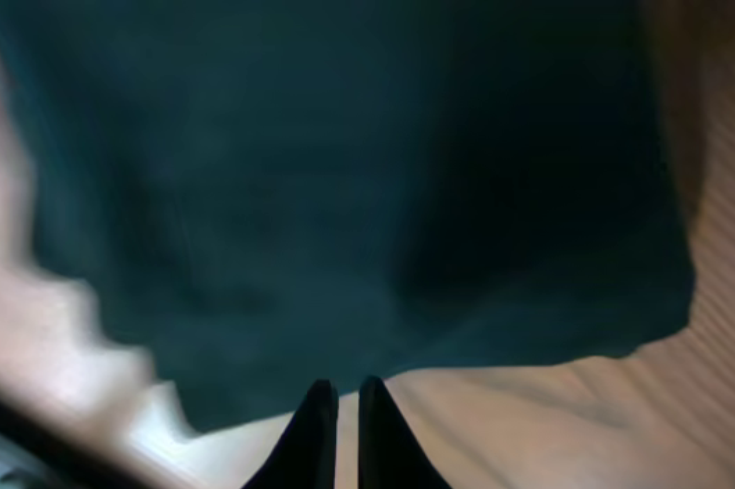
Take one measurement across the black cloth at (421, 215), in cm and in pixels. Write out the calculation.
Real size ≈ 24.8 cm
Opposite edges: (34, 215), (677, 215)
Size in the image = 677 - 34 = 643 px
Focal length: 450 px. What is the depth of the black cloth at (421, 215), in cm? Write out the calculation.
Depth = focal length * real size / size in the image = 450 * 24.8 / 643 = 17.4 cm
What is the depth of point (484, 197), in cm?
15.9
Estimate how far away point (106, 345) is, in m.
0.207
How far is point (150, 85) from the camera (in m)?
0.158
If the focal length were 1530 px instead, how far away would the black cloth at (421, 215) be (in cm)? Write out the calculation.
Depth = focal length * real size / size in the image = 1530 * 24.8 / 643 = 59.0 cm
